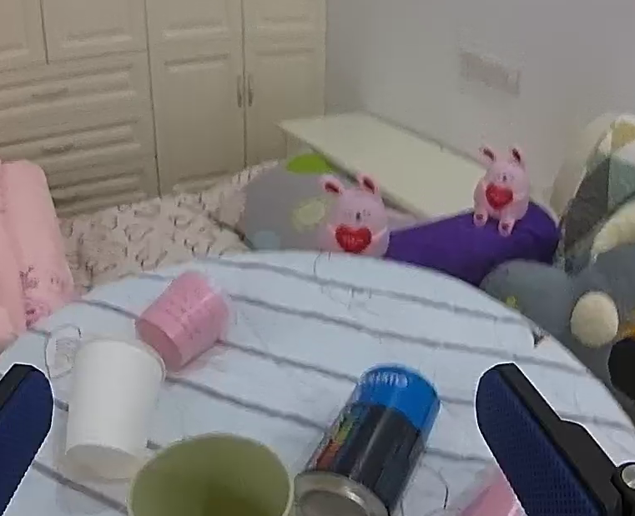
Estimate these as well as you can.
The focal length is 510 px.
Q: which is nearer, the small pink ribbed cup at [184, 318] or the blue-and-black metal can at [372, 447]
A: The blue-and-black metal can
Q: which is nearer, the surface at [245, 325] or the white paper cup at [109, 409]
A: The white paper cup at [109, 409]
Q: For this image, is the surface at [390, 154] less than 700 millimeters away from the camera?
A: No
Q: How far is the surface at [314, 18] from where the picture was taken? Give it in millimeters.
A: ~2056 millimeters
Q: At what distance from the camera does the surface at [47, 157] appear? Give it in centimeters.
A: ~175.5 centimeters
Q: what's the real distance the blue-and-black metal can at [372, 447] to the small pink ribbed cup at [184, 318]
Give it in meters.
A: ~0.194 meters
